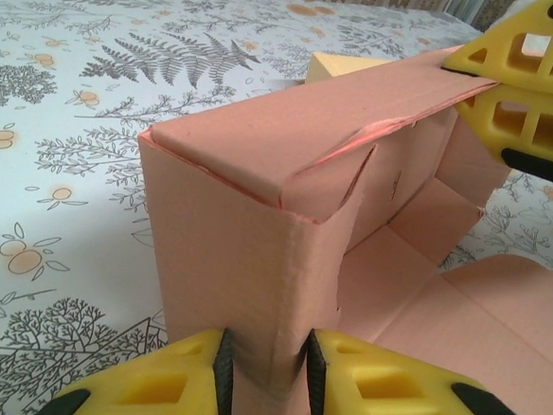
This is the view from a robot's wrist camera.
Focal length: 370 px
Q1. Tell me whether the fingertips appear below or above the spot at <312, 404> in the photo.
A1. above

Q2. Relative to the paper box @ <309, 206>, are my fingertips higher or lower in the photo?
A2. lower

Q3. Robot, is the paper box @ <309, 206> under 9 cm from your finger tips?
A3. yes

